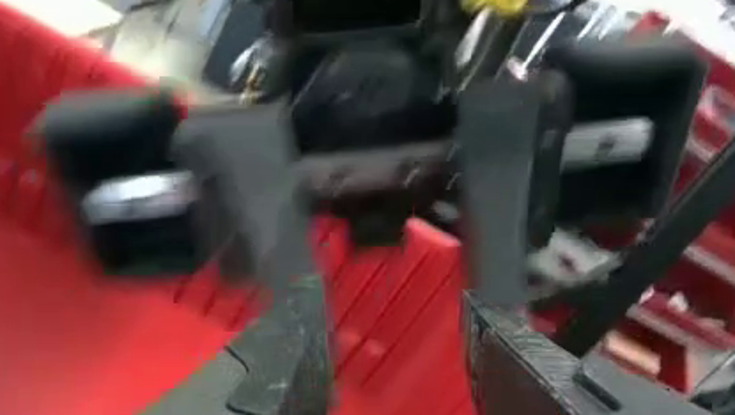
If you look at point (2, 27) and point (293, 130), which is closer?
point (293, 130)

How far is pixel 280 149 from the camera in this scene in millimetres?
161

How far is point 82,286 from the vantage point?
53.8 centimetres

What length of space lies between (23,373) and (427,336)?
1.170 feet

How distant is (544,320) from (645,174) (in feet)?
1.80

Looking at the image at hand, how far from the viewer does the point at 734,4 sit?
2.11 m

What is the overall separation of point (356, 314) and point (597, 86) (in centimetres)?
44.1

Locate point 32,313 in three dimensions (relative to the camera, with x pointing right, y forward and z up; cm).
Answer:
(-29.3, 48.3, -9.2)

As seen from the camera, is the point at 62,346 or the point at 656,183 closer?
the point at 656,183

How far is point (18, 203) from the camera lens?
0.53 metres

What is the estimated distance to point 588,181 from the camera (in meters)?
0.19

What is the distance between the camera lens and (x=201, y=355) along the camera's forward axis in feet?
1.83

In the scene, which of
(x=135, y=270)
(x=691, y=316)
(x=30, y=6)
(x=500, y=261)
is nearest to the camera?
(x=500, y=261)

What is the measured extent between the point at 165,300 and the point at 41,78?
0.24 m

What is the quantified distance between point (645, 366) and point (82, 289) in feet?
7.40

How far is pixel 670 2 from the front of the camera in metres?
2.19

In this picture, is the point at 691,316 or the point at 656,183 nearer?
the point at 656,183

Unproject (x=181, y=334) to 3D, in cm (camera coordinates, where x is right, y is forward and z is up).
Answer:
(-18.7, 56.4, -12.7)

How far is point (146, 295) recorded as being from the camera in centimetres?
57.9

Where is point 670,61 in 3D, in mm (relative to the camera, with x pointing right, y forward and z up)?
(90, 175, 44)

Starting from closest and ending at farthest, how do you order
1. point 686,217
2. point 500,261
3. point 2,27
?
point 500,261 → point 2,27 → point 686,217

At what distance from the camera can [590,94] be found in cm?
17.2

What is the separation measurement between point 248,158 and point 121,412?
38.7 centimetres
